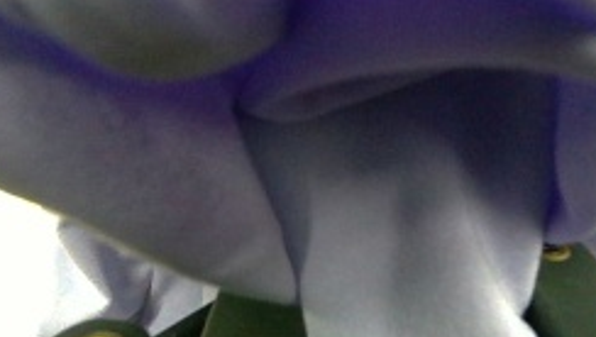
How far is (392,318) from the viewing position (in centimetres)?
6.3

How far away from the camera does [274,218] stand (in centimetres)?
6.7

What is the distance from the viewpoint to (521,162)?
0.07 m

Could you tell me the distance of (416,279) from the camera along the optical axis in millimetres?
63

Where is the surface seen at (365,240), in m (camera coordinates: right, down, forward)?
(0.008, 0.009, 0.065)

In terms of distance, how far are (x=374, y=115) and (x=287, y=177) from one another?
0.043 ft

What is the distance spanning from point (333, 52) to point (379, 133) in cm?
1.3

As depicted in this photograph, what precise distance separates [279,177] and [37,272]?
0.34m

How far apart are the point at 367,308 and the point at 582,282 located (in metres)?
0.03

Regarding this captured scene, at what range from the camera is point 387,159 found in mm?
64

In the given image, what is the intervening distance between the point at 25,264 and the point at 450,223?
36.3 cm

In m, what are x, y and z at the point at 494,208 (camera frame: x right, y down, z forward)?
(0.025, 0.005, 0.066)

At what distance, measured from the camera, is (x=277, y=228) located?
0.219 feet

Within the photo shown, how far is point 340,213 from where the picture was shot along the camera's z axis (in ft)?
0.21

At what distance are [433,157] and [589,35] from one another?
22mm

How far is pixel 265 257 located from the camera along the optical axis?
2.65 inches

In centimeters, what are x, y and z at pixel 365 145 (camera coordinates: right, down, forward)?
(0.8, -0.3, 6.4)

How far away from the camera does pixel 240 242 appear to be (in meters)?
0.07
